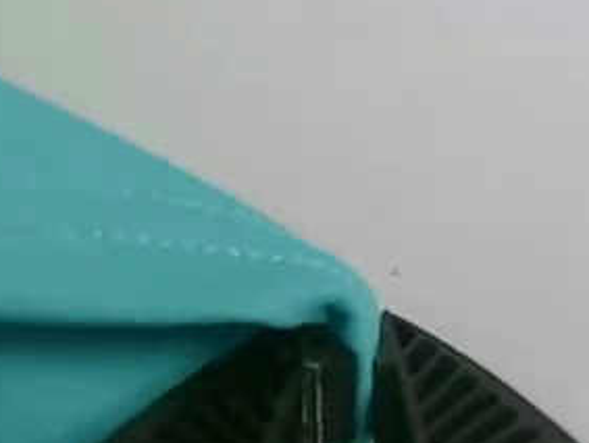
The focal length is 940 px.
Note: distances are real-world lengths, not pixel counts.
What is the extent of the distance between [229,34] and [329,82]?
3.8cm

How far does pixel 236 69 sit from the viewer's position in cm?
32.3

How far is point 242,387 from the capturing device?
114mm

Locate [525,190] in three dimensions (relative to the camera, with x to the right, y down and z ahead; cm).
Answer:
(7.7, -1.0, 30.6)

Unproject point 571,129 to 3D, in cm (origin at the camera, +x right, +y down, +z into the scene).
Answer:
(9.0, -3.0, 29.6)

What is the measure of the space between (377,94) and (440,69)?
23 mm

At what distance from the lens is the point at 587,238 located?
0.30 metres

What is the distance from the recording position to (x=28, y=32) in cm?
34.2

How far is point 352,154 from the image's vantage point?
31.9cm

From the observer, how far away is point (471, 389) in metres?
0.11

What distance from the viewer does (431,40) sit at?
0.30 metres

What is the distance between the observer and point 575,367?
32.0 centimetres

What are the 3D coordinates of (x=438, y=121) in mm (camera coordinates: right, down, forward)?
(47, -33, 308)

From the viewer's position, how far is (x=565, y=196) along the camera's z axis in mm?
303
